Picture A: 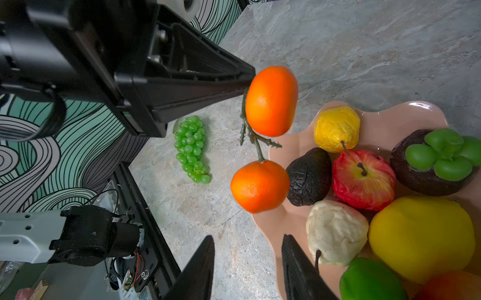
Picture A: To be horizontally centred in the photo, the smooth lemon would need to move left.
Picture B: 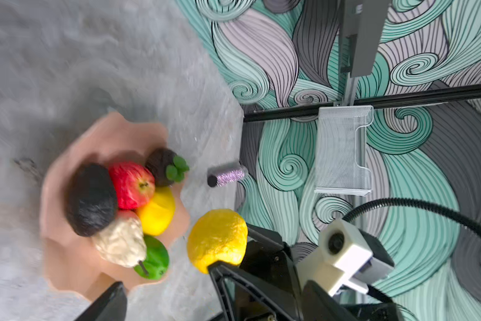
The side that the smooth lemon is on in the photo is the left.
